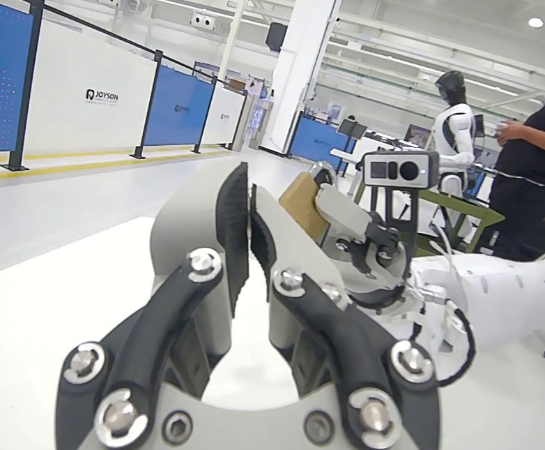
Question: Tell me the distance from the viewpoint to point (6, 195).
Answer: 2.05 m

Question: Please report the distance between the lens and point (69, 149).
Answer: 2.89 m

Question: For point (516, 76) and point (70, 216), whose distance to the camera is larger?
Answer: Point (516, 76)

